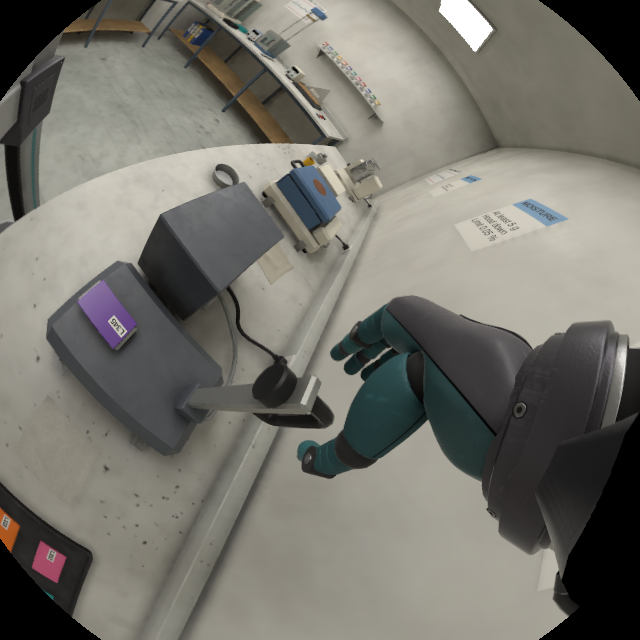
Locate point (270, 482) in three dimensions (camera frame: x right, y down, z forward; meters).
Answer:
(-0.102, 0.333, 0.391)

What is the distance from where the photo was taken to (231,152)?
0.685 meters

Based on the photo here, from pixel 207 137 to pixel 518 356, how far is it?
8.910 ft

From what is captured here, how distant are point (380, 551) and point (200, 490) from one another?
1.198 feet

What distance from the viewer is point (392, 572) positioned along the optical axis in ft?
0.523

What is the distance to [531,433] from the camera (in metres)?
0.027

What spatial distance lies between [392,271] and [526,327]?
55.0 centimetres

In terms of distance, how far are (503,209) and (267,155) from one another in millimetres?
1056

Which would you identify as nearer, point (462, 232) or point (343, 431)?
point (343, 431)

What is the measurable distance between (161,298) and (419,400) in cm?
50.7

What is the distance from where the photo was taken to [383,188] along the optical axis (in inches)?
107.00

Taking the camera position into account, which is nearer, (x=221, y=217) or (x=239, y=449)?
(x=221, y=217)

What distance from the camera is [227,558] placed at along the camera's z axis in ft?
0.846

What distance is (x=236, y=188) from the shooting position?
1.326 ft

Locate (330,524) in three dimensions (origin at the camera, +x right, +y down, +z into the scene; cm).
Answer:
(1.6, 31.7, 26.4)

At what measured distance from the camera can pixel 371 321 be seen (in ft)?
0.476

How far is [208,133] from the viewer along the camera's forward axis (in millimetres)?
1665

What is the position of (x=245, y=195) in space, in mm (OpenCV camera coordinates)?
(-155, -259, 421)

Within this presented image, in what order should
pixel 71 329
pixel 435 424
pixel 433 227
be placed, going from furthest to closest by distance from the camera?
pixel 433 227 → pixel 71 329 → pixel 435 424

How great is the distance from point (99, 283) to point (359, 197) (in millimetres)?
1751

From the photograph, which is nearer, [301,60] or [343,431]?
[343,431]

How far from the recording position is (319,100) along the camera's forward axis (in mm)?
1934

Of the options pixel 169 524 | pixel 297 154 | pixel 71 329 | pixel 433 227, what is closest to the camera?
pixel 71 329
